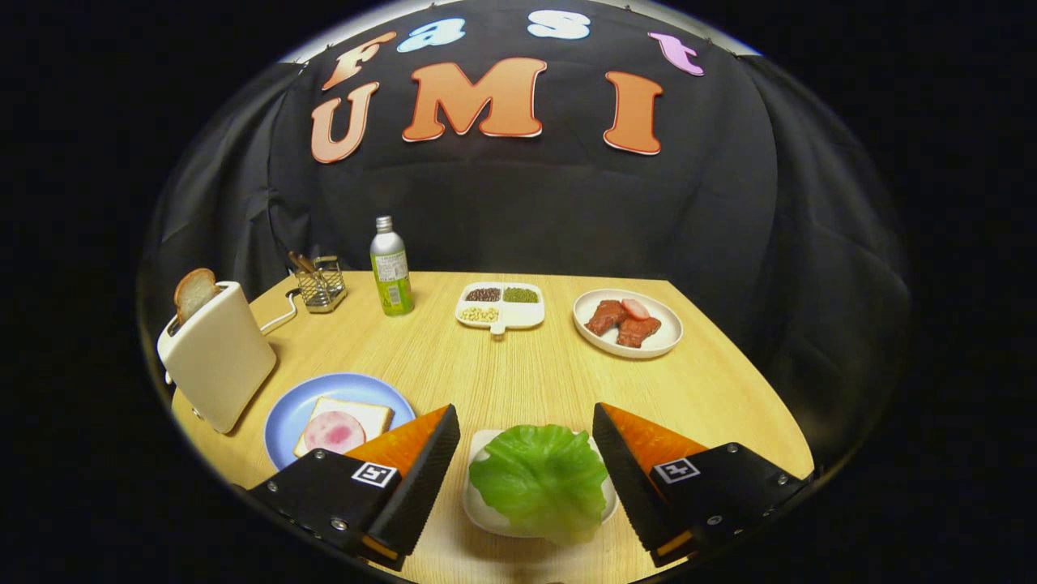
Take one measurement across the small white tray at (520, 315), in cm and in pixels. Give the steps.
Real span ≈ 16.2 cm
Opposite edges: (455, 308), (544, 308)
Span in the image = 544 - 455 = 89 px
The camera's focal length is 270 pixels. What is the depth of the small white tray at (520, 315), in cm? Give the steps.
Distance from the camera = focal length × real span / span in the image = 270 × 16.2 / 89 = 49.1 cm
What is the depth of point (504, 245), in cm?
69.5
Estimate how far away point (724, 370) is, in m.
0.339
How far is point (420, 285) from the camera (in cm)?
59.1
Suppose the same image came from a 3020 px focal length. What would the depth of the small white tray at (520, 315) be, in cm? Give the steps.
Distance from the camera = focal length × real span / span in the image = 3020 × 16.2 / 89 = 549.7 cm
